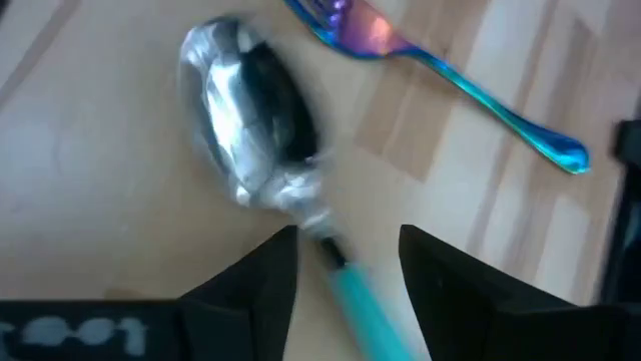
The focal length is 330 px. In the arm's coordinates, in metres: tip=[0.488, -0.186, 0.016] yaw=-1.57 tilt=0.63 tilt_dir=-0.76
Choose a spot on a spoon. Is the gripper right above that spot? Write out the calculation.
Spoon: pixel (251, 120)
Spot straight below the gripper: (337, 237)
Error right in the image ≈ -0.035 m
Error up in the image ≈ 0.036 m
Image right, in the arm's axes = (cos(yaw), sin(yaw)) = (cos(-1.57), sin(-1.57)) = (0.001, -1.000)
Image up, in the arm's axes = (-sin(yaw), cos(yaw)) = (1.000, 0.001)
Move = error right * image right + error up * image up = -0.035 * (0.001, -1.000) + 0.036 * (1.000, 0.001) = (0.036, 0.035) m
New position = tip + move = (0.488, -0.186) + (0.036, 0.035) = (0.524, -0.151) m
Length of the move = sqrt(0.036^2 + 0.035^2) = 0.050 m
Lined up (within 0.02 m)? 0.050 >= 0.02, so no
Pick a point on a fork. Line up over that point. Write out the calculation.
Fork: pixel (452, 77)
Spot straight below the gripper: (337, 237)
Error right in the image ≈ 0.053 m
Error up in the image ≈ 0.068 m
Image right, in the arm's axes = (cos(yaw), sin(yaw)) = (cos(-1.57), sin(-1.57)) = (0.001, -1.000)
Image up, in the arm's axes = (-sin(yaw), cos(yaw)) = (1.000, 0.001)
Move = error right * image right + error up * image up = 0.053 * (0.001, -1.000) + 0.068 * (1.000, 0.001) = (0.068, -0.053) m
New position = tip + move = (0.488, -0.186) + (0.068, -0.053) = (0.556, -0.239) m
Length of the move = sqrt(0.068^2 + (-0.053)^2) = 0.086 m
Lined up already (within 0.02 m)? 0.086 >= 0.02, so no
